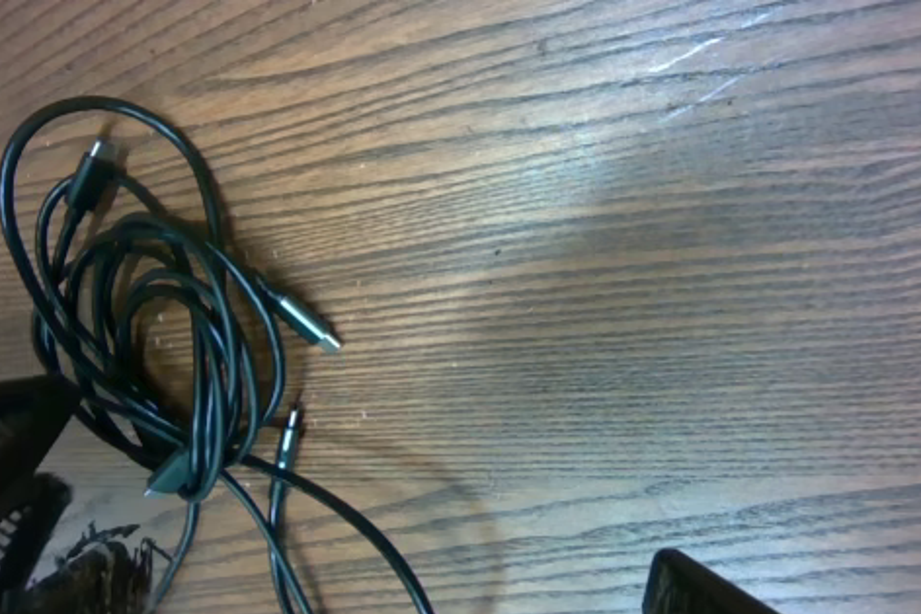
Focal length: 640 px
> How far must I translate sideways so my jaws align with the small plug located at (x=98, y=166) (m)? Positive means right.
-0.121
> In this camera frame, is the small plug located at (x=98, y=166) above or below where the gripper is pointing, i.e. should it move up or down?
up
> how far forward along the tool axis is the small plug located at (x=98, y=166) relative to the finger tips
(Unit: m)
0.184
